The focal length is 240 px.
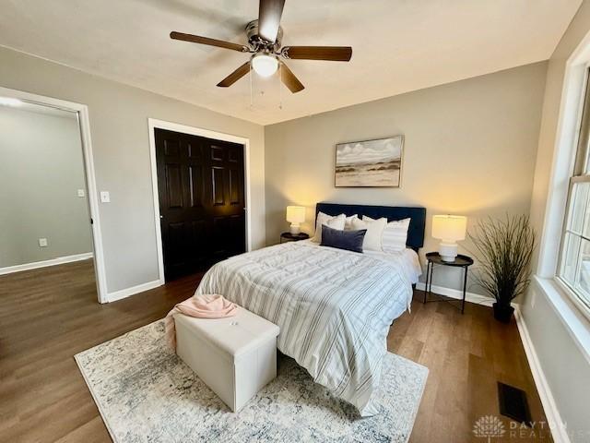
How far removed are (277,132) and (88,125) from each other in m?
2.60

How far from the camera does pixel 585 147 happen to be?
1702 mm

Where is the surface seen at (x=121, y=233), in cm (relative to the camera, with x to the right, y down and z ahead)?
(-204, 15, 285)

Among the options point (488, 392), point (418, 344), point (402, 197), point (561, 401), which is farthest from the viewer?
point (402, 197)

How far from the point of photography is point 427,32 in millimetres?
1816

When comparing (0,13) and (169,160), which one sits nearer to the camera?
(0,13)

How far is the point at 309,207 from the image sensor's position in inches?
157

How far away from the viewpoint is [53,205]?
13.2 ft

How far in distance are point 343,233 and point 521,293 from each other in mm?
1790

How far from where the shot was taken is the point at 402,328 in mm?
2285

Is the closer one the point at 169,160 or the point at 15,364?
the point at 15,364

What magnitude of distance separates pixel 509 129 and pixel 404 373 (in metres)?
2.49

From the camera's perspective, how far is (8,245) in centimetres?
359

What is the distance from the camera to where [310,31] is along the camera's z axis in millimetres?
1807

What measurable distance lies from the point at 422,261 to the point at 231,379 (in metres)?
2.60

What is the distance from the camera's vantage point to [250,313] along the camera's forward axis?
175 cm

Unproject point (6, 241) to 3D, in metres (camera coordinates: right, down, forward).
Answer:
(-4.23, 0.29, 3.58)

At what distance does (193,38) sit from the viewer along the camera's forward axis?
59.7 inches

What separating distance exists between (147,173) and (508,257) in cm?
402

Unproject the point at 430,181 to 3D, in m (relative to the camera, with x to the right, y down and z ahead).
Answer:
(1.61, -0.48, 2.90)

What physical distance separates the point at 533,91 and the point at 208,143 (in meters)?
3.78

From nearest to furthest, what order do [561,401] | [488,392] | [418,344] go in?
[561,401]
[488,392]
[418,344]

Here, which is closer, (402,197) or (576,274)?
(576,274)
